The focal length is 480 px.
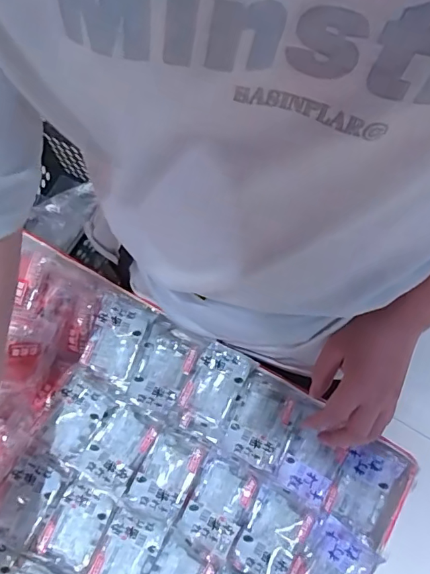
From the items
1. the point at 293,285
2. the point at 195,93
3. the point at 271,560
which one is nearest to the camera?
the point at 195,93

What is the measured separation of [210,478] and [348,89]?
0.447 meters

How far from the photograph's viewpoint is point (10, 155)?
34.4 centimetres

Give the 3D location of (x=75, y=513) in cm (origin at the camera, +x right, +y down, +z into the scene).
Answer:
(-15.8, 25.7, 53.5)

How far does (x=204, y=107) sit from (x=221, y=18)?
0.173ft

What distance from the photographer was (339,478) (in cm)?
54.6

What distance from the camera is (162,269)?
41.8cm

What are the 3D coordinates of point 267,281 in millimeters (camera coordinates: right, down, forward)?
(39, -4, 351)

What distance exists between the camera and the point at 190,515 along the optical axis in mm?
525

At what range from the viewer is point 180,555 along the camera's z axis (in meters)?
0.517

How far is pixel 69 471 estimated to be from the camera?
0.546 metres

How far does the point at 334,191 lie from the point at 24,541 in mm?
498

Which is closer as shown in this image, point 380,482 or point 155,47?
point 155,47

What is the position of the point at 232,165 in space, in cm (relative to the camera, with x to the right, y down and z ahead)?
(1.1, -7.1, 28.3)

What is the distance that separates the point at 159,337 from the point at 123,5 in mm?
420

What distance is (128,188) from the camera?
36.4 centimetres

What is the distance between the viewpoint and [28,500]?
1.746 feet

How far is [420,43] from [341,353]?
1.033 ft

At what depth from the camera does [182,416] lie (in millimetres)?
560

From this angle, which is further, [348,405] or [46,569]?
[46,569]

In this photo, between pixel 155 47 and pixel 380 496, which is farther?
pixel 380 496

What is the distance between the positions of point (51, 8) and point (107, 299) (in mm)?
398

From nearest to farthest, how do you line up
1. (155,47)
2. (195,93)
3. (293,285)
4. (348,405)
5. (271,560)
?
1. (155,47)
2. (195,93)
3. (293,285)
4. (348,405)
5. (271,560)
